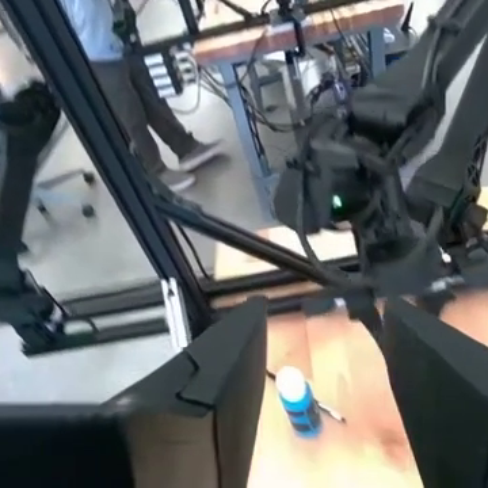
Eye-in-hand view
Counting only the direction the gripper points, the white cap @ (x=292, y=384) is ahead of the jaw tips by 26.9 cm.
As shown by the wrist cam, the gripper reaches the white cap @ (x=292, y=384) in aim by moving down.
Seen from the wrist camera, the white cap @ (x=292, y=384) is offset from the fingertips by 0.7 cm to the left.
